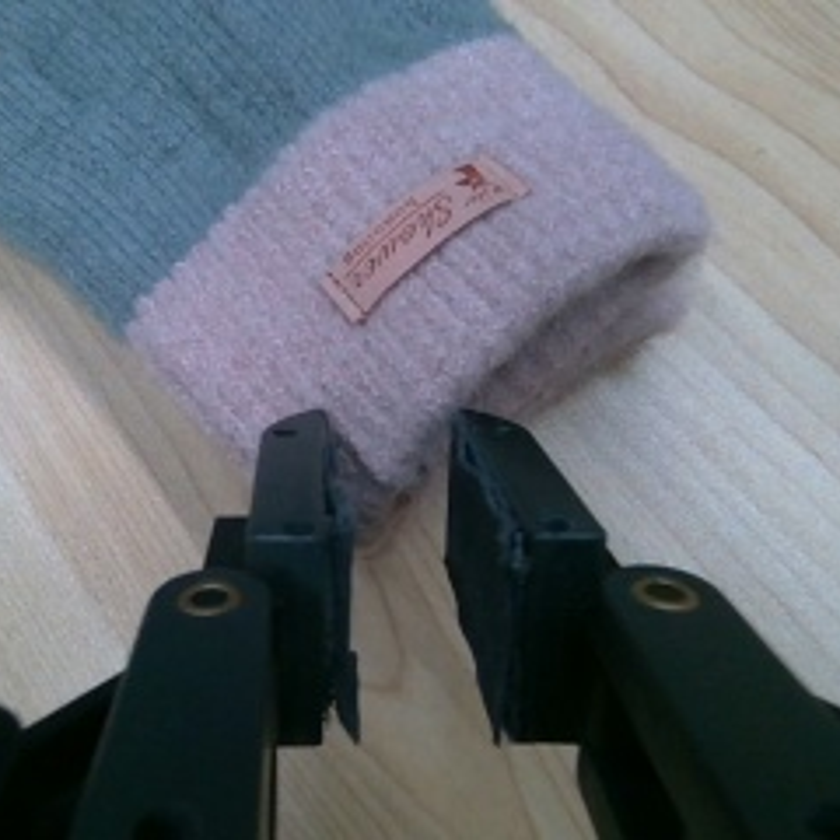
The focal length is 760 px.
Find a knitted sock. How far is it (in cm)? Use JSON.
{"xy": [194, 204], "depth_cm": 13.9}
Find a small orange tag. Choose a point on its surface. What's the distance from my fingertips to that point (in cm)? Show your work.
Where the fingertips would meet: at (384, 464), depth ≈ 11.2 cm
Small orange tag: at (467, 190), depth ≈ 10.8 cm
Ahead = object depth - fingertip depth = 10.8 - 11.2 = -0.4 cm
Right of the fingertips ≈ 1.1 cm
Down from the fingertips ≈ -3.9 cm
Straight-line distance = sqrt(ahead^2 + right^2 + down^2) = sqrt((-0.4)^2 + 1.1^2 + (-3.9)^2) = 4.1 cm
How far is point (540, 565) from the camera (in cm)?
7.1
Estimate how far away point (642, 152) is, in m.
0.113
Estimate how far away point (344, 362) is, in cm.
10.6
